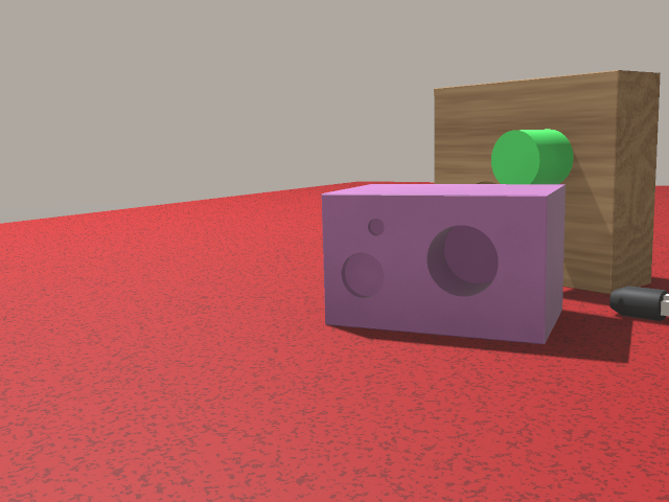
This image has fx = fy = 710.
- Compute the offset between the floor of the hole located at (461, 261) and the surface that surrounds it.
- Around 0.029 meters.
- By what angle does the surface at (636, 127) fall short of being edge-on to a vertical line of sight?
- Around 0°.
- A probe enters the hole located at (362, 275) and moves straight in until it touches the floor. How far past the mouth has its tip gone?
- Around 0.004 meters.
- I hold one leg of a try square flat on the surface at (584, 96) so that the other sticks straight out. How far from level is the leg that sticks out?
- Around 0°.
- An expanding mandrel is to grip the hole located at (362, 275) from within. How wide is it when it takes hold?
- Around 0.022 meters.
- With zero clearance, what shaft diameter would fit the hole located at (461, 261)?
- Around 0.032 meters.
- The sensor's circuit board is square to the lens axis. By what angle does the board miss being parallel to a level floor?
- Around 81°.
